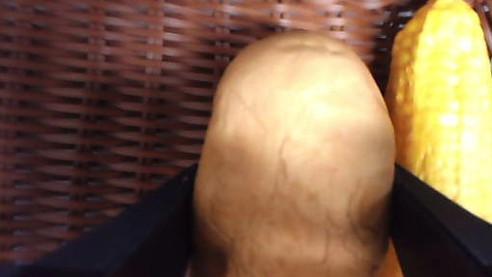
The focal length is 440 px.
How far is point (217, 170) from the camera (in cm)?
10.3
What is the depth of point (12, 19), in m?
0.166
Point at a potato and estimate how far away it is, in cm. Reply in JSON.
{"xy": [293, 184], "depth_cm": 9.7}
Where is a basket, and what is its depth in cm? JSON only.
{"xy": [92, 69], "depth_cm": 17.3}
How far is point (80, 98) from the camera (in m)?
0.173
